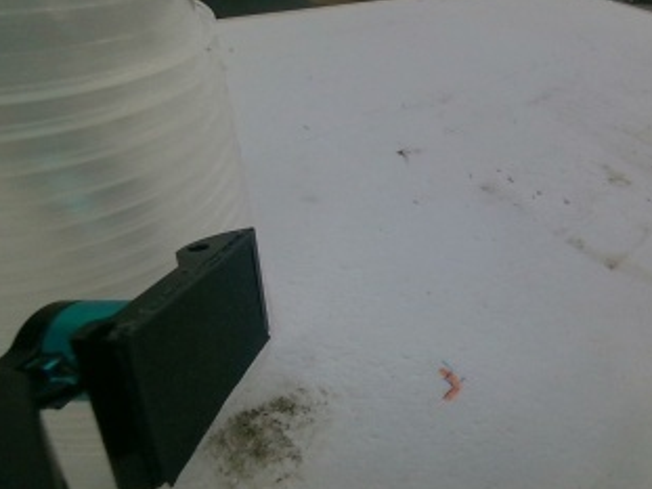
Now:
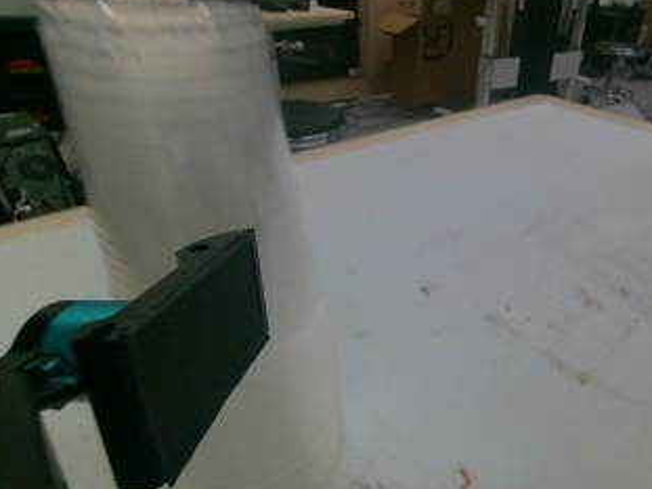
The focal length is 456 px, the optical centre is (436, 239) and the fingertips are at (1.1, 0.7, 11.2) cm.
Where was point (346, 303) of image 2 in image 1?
[298, 163]
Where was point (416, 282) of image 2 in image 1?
[391, 145]
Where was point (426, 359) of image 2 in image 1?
[401, 232]
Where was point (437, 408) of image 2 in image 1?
[413, 291]
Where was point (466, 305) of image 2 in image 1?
[457, 173]
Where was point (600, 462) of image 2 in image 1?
[640, 364]
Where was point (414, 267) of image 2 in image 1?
[389, 129]
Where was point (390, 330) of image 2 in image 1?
[355, 196]
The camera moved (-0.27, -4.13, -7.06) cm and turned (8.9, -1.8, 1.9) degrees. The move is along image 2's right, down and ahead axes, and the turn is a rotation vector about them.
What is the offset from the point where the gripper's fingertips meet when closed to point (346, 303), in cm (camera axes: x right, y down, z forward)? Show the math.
Match in image 1: (298, 163)
Lens distortion: small
With the camera's turn undone = (298, 163) rotated by (-8.9, 1.8, -1.9) degrees = (314, 239)
Parallax in y = 239 - 303 = -64 px
Pixels from centre = 239 - 239 = 0 px
Depth = (focal length × move down - pixels from centre × move ahead) / parallax = (456 × (-4.13) - 0 × (-7.06)) / (-64) = (-1883.28 - 0) / (-64) = -1883.28 / (-64) = 29.4 cm
Right of the camera = (x - centre x) × depth / focal length = (346 - 436) × 29.4 / 456 = -5.8 cm
Down from the camera = (y - centre y) × depth / focal length = (303 - 239) × 29.4 / 456 = 4.1 cm
From the fingertips = (right, down, depth) - fingertips = (-5.8, 4.1, 29.4) - (1.1, 0.7, 11.2) = (-6.9, 3.4, 18.2) cm
Between the fingers? no
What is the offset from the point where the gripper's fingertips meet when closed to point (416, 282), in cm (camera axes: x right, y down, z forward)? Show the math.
Match in image 1: (391, 145)
Lens distortion: small
With the camera's turn undone = (391, 145) rotated by (-8.9, 1.8, -1.9) degrees = (404, 219)
Parallax in y = 219 - 282 = -63 px
Pixels from centre = 219 - 239 = -20 px
Depth = (focal length × move down - pixels from centre × move ahead) / parallax = (456 × (-4.13) - (-20) × (-7.06)) / (-63) = (-1883.28 - 141.2) / (-63) = -2024.48 / (-63) = 32.1 cm
Right of the camera = (x - centre x) × depth / focal length = (416 - 436) × 32.1 / 456 = -1.4 cm
Down from the camera = (y - centre y) × depth / focal length = (282 - 239) × 32.1 / 456 = 3.0 cm
From the fingertips = (right, down, depth) - fingertips = (-1.4, 3.0, 32.1) - (1.1, 0.7, 11.2) = (-2.5, 2.3, 20.9) cm
Between the fingers? no
